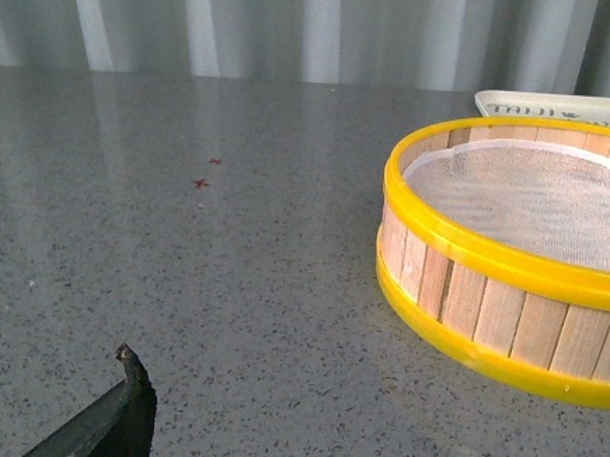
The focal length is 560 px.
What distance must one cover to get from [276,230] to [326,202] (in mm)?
57

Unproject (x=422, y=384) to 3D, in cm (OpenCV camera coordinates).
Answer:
(5.4, 7.1, 24.9)

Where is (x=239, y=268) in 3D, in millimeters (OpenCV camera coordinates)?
(-39, 24, 336)

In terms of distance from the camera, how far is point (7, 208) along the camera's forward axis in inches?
15.90

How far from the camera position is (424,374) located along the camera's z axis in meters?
0.255

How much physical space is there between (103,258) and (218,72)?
0.456 meters

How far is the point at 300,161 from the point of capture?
496 millimetres

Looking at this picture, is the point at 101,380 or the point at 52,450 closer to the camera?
the point at 52,450

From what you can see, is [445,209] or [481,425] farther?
[445,209]

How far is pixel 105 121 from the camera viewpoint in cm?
59.2

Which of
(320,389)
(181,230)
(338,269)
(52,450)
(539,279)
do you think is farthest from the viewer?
(181,230)

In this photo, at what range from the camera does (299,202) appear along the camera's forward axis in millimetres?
421

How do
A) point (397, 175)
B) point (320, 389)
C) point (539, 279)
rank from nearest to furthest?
point (539, 279)
point (320, 389)
point (397, 175)

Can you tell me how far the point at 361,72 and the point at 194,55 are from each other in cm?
21.4

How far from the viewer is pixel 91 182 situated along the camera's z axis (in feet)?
1.468

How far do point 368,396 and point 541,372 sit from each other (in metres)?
0.077

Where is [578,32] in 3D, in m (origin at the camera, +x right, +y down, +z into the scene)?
(0.328, -0.234, 0.671)

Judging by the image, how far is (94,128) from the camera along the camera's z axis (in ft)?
1.873

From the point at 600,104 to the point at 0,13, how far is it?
2.499ft

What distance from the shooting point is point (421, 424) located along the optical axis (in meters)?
0.227

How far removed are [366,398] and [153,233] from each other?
0.197 m

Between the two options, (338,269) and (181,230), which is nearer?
(338,269)

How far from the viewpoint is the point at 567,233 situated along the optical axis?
1.060ft
